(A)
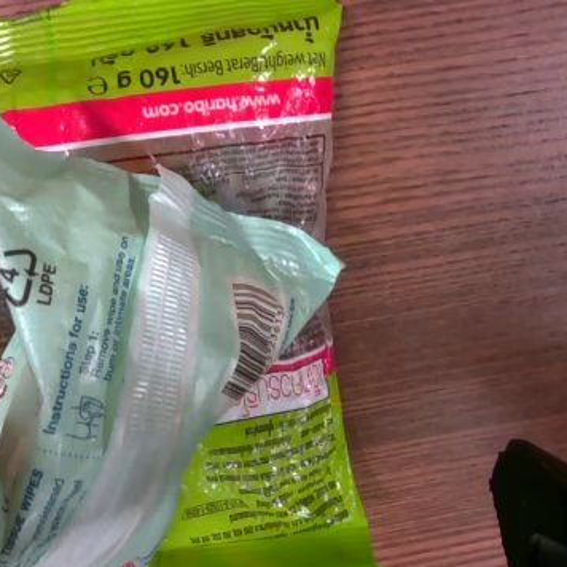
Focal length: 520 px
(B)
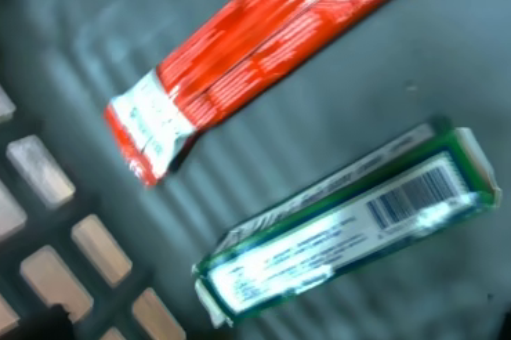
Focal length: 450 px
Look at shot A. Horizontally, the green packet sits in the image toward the left.
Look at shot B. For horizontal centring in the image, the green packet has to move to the left.
